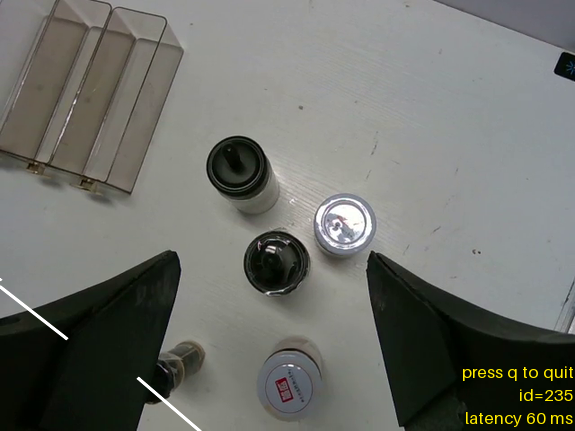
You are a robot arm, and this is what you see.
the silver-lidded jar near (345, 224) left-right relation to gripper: right
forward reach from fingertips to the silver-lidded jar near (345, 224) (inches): 5.3
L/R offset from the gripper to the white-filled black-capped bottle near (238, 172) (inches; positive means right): -1.7
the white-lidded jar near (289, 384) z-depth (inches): 12.9
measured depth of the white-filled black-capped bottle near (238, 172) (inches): 13.7
